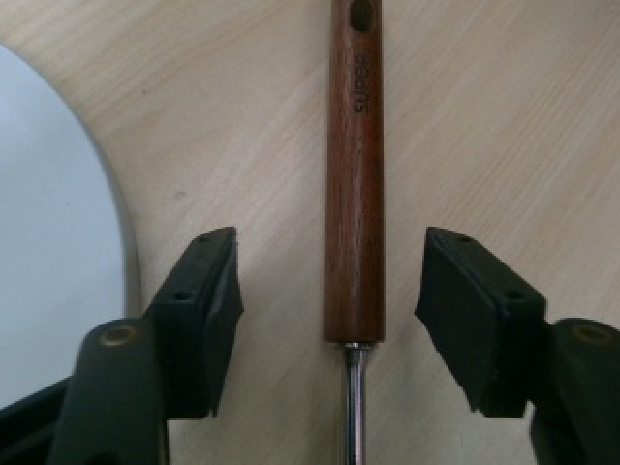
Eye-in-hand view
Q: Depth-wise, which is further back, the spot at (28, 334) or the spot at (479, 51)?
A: the spot at (479, 51)
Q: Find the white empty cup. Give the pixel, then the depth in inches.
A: not in frame
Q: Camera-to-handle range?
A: 4.9 in
